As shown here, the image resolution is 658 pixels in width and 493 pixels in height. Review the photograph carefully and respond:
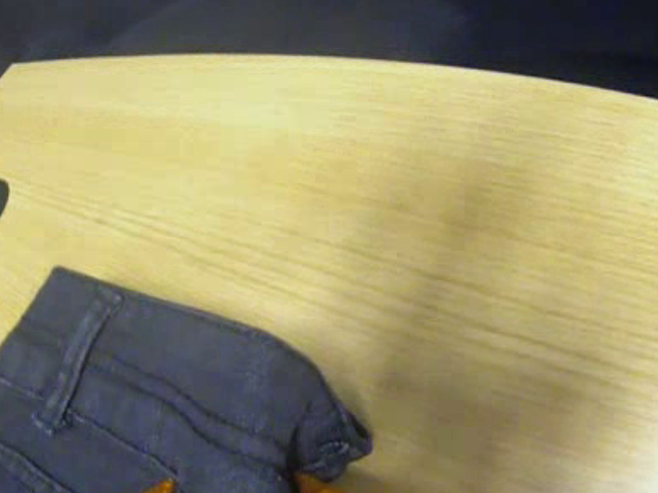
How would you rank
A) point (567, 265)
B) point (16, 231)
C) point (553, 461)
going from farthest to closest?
point (16, 231)
point (567, 265)
point (553, 461)

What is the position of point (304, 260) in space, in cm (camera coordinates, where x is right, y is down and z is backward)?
(-0.9, 0.6, -19.7)

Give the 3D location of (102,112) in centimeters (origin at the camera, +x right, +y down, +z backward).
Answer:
(-13.8, -9.7, -30.9)

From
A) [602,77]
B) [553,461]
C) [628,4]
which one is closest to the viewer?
[553,461]

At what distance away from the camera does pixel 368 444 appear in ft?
0.490

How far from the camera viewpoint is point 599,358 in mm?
144

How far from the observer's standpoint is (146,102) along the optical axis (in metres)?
0.296

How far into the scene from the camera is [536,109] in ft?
0.664

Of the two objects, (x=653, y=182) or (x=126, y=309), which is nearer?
(x=653, y=182)

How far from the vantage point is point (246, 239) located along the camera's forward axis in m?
0.211

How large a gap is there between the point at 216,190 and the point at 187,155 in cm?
3.7

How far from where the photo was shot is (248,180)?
0.230 meters

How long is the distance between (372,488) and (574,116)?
6.60 inches

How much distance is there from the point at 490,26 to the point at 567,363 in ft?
2.048

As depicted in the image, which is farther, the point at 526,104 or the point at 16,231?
the point at 16,231

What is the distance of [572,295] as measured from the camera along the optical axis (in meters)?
0.157

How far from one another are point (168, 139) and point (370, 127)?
0.108 meters

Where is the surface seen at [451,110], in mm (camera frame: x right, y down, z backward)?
(52, -63, -216)

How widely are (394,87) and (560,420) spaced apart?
170 millimetres

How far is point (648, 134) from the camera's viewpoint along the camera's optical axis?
17.8 cm

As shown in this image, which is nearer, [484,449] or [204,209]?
[484,449]

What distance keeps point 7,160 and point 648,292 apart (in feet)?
1.226

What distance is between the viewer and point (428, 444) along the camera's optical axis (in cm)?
14.6
